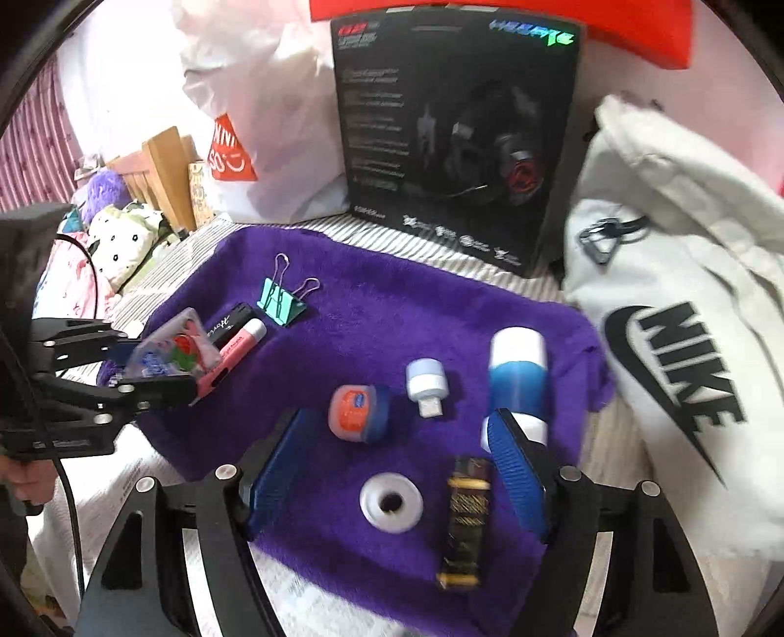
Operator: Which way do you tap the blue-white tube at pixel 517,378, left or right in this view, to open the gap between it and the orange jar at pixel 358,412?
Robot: right
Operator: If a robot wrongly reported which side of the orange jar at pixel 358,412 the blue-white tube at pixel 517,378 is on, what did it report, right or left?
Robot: left
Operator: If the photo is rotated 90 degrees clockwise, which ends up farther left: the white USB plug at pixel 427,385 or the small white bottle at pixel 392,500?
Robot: the small white bottle
